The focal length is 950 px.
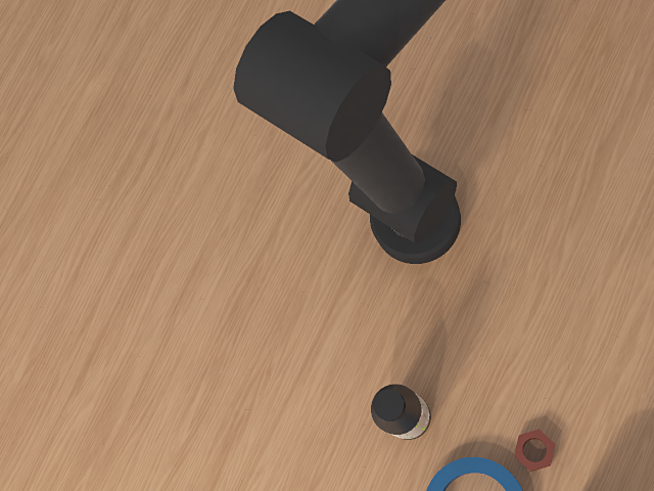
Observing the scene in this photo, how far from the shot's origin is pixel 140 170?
120.8 cm

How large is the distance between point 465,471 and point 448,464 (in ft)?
0.063

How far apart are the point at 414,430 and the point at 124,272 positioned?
0.421m

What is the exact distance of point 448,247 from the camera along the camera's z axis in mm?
1077

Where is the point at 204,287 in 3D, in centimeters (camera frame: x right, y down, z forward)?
(-14.6, 5.1, 114.8)

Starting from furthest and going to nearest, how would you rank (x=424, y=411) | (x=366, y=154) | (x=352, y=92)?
(x=424, y=411)
(x=366, y=154)
(x=352, y=92)

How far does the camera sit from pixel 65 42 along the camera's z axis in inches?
50.48

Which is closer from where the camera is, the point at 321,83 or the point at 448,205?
the point at 321,83

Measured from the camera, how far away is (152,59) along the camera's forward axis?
1.245 metres

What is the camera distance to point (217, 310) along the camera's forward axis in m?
1.137

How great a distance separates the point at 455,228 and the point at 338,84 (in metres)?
0.449

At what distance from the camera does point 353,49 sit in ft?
2.197

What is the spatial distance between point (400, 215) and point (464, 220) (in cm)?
15.7

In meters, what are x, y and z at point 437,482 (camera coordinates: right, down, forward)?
(0.117, 0.250, 1.006)

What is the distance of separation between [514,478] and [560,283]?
0.219 m

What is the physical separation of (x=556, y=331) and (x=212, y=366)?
397 mm

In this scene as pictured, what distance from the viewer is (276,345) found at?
3.640 ft

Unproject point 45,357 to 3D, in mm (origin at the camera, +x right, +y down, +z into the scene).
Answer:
(-342, 136, 1171)

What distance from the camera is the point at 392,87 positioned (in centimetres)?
116.0

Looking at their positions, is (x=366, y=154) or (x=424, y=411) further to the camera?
(x=424, y=411)

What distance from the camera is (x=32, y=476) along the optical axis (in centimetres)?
113.5

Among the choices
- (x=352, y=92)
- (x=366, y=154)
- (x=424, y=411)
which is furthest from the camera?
(x=424, y=411)
